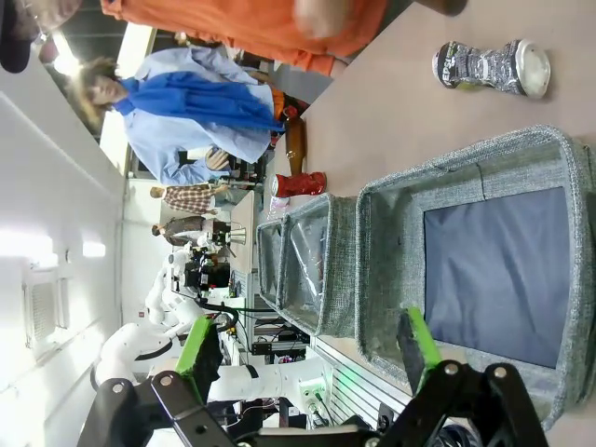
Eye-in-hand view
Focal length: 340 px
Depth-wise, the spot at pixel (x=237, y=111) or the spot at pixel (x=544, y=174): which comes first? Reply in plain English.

Checking the spot at pixel (x=237, y=111) against the spot at pixel (x=544, y=174), the one with less depth is the spot at pixel (x=544, y=174).

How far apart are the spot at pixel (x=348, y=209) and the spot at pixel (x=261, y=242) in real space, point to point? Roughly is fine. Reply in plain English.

From the spot at pixel (x=348, y=209) to the spot at pixel (x=261, y=242) it is 58 centimeters.

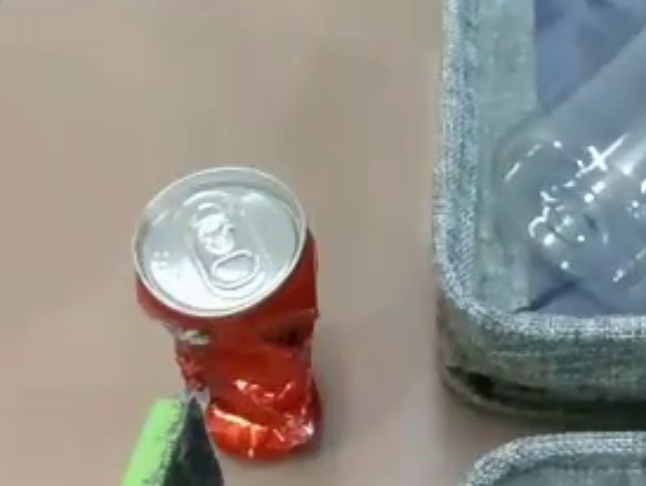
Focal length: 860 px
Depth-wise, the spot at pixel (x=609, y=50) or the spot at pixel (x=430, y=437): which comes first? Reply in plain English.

Checking the spot at pixel (x=609, y=50) against the spot at pixel (x=430, y=437), the one with less depth is the spot at pixel (x=430, y=437).

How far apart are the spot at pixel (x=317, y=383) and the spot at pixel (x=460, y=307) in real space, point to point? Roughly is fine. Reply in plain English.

From the spot at pixel (x=317, y=383) to the spot at pixel (x=460, y=307) it is 11 centimeters.

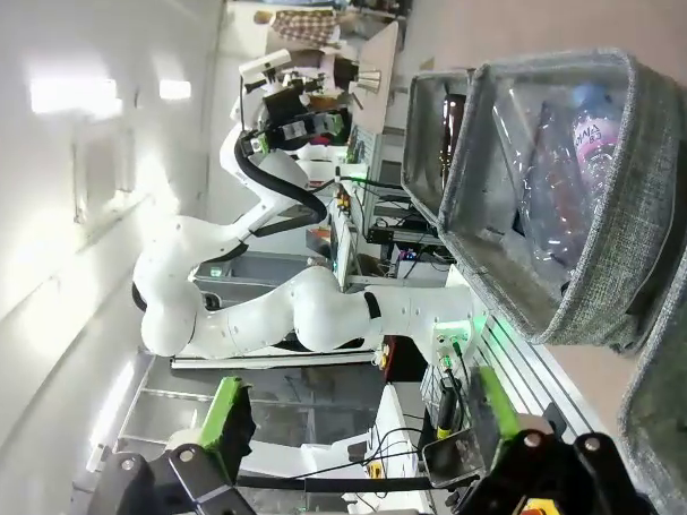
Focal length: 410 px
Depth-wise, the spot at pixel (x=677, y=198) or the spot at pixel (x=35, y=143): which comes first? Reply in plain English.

Checking the spot at pixel (x=677, y=198) against the spot at pixel (x=35, y=143), the one with less depth is the spot at pixel (x=677, y=198).

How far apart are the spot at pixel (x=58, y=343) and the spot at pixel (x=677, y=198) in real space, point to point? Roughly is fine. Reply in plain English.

From the spot at pixel (x=58, y=343) to the spot at pixel (x=677, y=198) it is 272 centimeters.

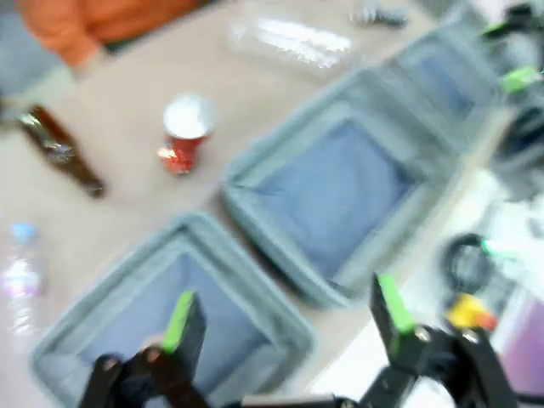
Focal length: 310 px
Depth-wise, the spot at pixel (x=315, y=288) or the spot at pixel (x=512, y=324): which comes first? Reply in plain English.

Checking the spot at pixel (x=315, y=288) against the spot at pixel (x=512, y=324), the one with less depth is the spot at pixel (x=315, y=288).

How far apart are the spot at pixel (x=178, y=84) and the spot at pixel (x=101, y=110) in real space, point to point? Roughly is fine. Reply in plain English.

From the spot at pixel (x=178, y=84) to the spot at pixel (x=101, y=110) it is 13 centimeters.

